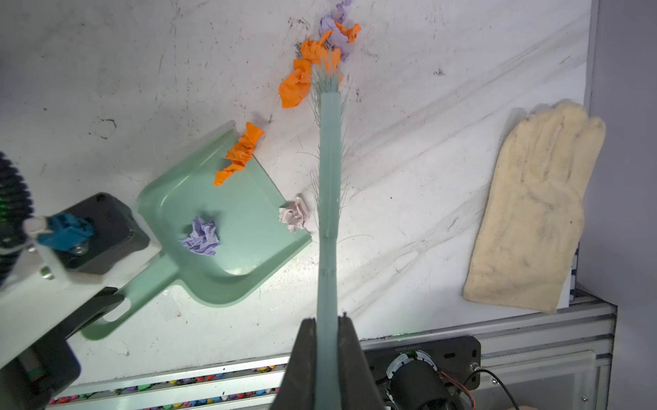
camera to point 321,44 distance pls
Approximately 226 mm.
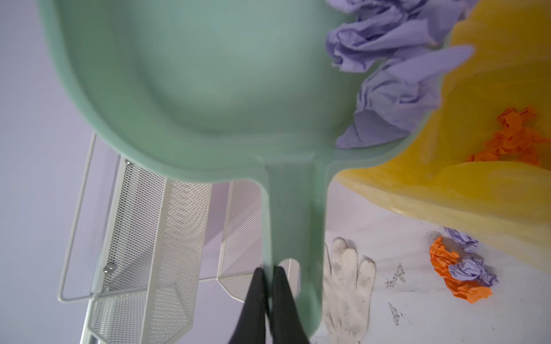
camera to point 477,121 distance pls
Approximately 258 mm.
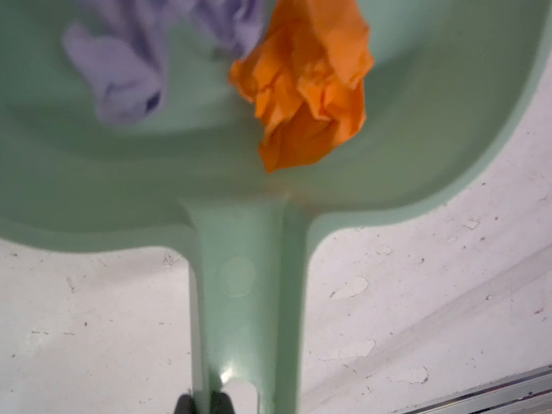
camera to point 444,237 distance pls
Approximately 170 mm.
